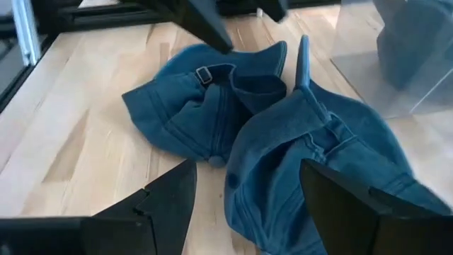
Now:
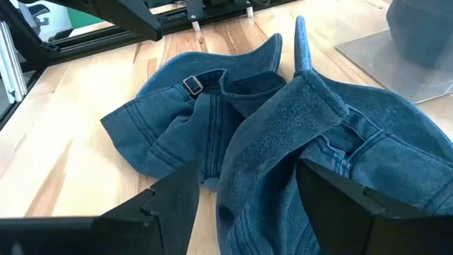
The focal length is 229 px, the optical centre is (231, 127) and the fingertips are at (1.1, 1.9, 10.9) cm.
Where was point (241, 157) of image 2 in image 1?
[246, 144]
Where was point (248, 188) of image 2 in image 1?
[249, 165]
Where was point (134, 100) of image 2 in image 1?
[152, 82]
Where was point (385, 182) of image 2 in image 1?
[350, 175]
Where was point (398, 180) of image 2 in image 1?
[359, 174]
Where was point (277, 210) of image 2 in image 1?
[268, 184]
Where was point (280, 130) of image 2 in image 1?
[279, 128]
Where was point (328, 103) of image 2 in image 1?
[317, 113]
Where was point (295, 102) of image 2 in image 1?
[293, 109]
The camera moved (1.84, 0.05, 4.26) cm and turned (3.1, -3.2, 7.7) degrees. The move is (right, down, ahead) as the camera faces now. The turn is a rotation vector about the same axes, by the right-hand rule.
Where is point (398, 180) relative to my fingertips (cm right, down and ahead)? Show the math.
In image 1: (359, 174)
Lens distortion: small
With the camera's turn undone = (359, 174) rotated by (-3.1, 3.2, -7.7) degrees = (384, 170)
Parallax in x = 384 - 398 = -14 px
Pixels from centre = 384 - 231 = 153 px
Depth = (focal length · move right - pixels from centre · move ahead) / parallax = (229 · 1.84 - 153 · 4.26) / (-14) = (421.36 - 651.78) / (-14) = -230.42 / (-14) = 16.5 cm
Right of the camera ≈ 12.2 cm
Down from the camera ≈ 3.9 cm
From the fingertips = (right, down, depth) - fingertips = (12.2, 3.9, 16.5) - (1.1, 1.9, 10.9) = (11.1, 2.0, 5.6) cm
Between the fingers? no
